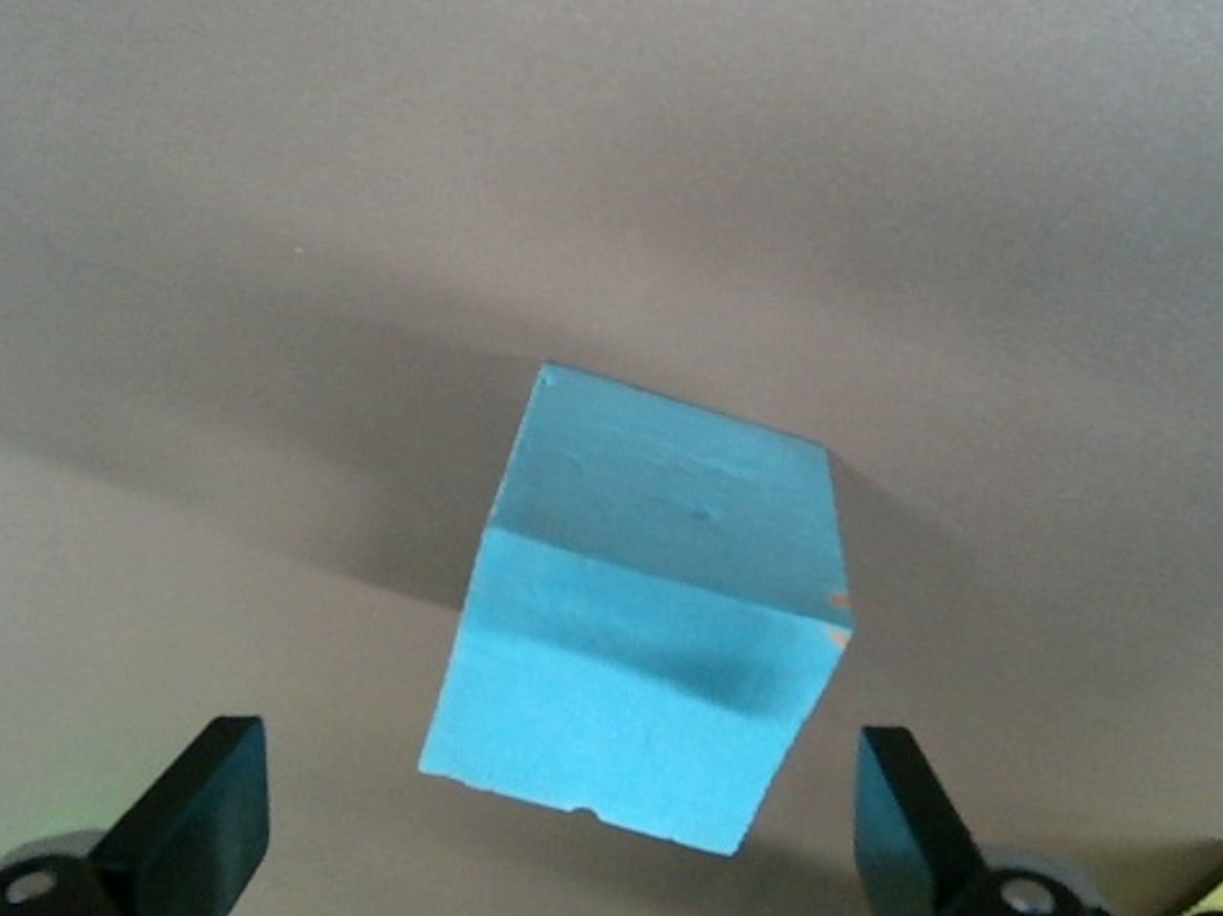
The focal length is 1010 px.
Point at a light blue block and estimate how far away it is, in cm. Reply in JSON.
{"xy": [655, 624], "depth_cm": 16.2}
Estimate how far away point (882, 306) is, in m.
0.20
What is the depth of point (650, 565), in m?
0.16
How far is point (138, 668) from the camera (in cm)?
25.8
